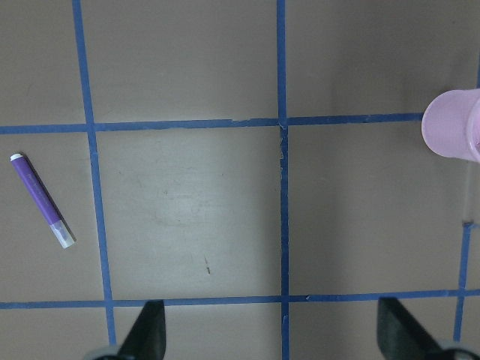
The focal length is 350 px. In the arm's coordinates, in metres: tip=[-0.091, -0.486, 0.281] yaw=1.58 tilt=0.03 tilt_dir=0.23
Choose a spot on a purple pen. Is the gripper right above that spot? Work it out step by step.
Purple pen: at (20, 164)
Going straight down, the gripper lands at: (251, 194)
Gap right in the picture ≈ -0.289 m
Gap up in the picture ≈ 0.047 m
Picture right, in the arm's axes = (cos(yaw), sin(yaw)) = (cos(1.58), sin(1.58)) = (-0.009, 1.000)
Picture up, in the arm's axes = (-sin(yaw), cos(yaw)) = (-1.000, -0.009)
Move = gap right · picture right + gap up · picture up = -0.289 · (-0.009, 1.000) + 0.047 · (-1.000, -0.009) = (-0.044, -0.289) m
New position = tip + move = (-0.091, -0.486) + (-0.044, -0.289) = (-0.135, -0.775) m
Length of the move = √((-0.044)² + (-0.289)²) = 0.292 m
Lined up (within 0.02 m)? 0.292 ≥ 0.02, so no
